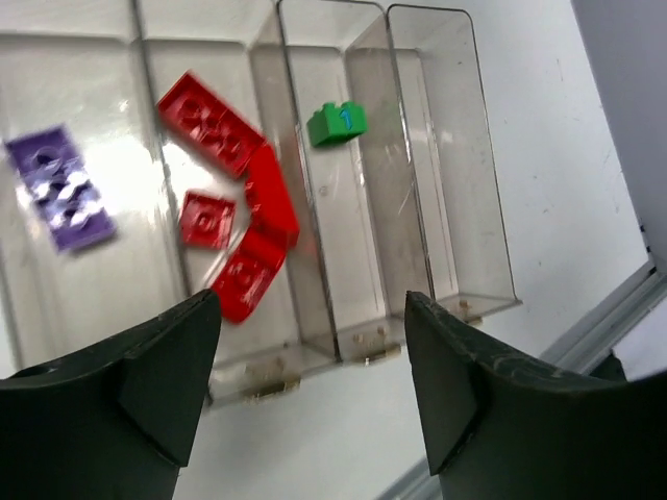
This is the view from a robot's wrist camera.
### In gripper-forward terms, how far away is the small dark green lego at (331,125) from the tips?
16.6 centimeters.

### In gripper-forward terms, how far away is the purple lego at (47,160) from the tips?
9.6 centimeters.

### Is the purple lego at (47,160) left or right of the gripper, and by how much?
Left 14.7 centimeters.

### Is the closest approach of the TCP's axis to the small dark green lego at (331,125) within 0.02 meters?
No.

